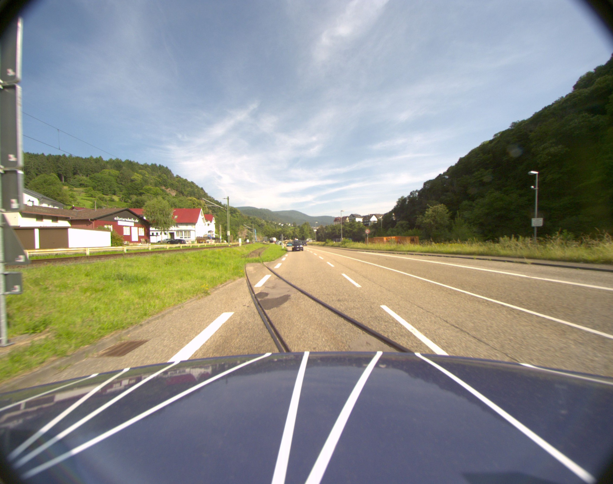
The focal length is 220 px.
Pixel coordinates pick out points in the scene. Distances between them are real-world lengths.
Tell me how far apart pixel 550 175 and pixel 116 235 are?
117m

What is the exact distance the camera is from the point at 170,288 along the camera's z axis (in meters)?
7.20

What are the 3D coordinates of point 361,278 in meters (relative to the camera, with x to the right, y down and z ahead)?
(2.25, 1.41, 9.01)

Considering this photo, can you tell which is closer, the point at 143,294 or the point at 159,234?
the point at 143,294

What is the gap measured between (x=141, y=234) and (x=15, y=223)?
57.3m

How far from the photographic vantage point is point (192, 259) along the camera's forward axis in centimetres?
1405

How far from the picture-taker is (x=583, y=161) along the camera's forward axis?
240 feet

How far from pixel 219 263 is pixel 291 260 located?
6.27 metres

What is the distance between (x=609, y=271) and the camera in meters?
7.46

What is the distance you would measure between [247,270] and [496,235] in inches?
3691

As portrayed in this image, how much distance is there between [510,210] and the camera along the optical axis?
7461cm

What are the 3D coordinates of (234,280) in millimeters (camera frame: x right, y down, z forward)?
(-3339, 1638, 9877)

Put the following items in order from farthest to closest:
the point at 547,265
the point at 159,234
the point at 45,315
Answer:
the point at 159,234 > the point at 547,265 > the point at 45,315

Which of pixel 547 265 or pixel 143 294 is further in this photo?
pixel 547 265

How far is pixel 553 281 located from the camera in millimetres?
6757

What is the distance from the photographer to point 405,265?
12.5 m

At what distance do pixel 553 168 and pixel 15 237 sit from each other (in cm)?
12366

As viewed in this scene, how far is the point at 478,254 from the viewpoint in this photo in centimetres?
1416

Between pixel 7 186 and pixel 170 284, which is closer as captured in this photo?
pixel 7 186

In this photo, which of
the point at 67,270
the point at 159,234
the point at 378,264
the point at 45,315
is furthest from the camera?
the point at 159,234

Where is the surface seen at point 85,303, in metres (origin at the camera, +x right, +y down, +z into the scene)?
(-5.37, 1.43, 5.19)

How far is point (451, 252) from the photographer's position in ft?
53.5

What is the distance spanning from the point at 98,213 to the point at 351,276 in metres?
54.4
